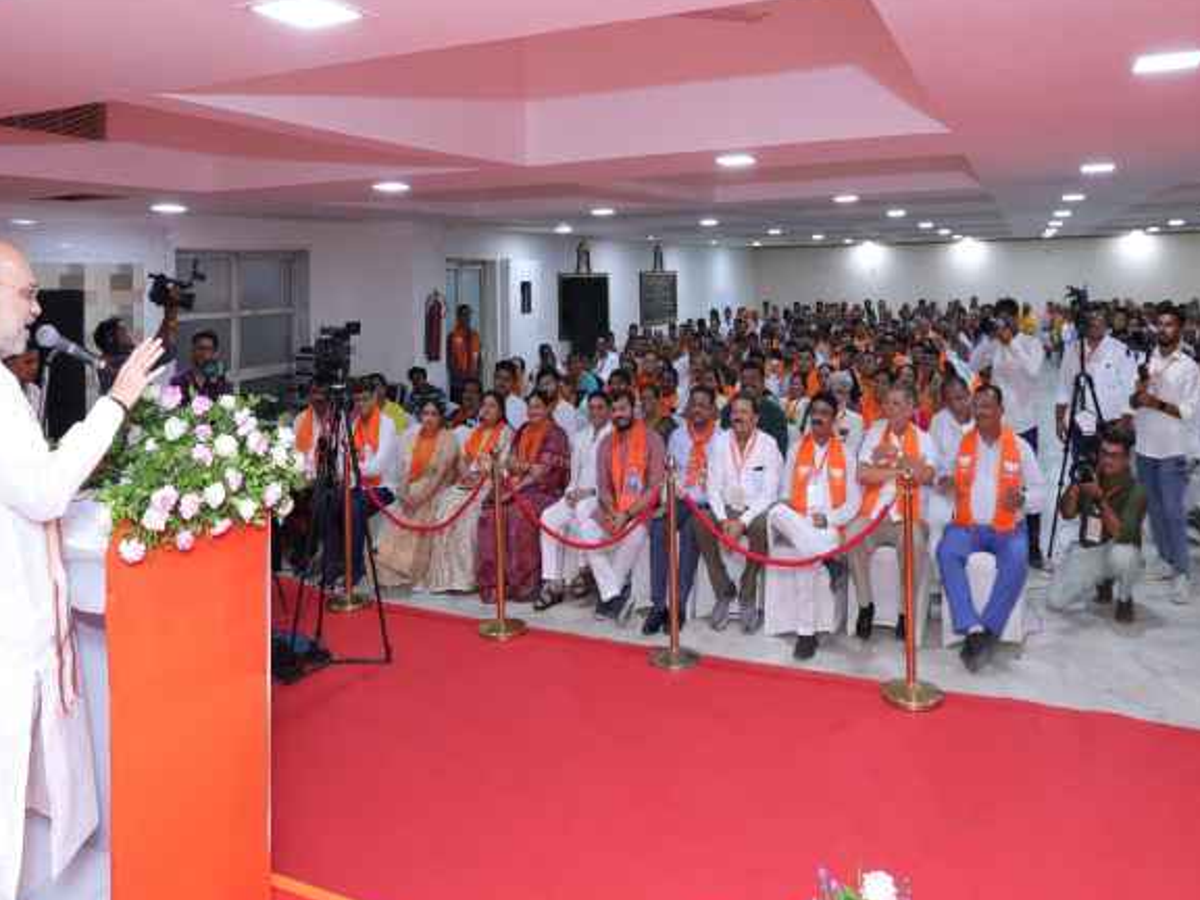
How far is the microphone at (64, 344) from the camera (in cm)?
281.2
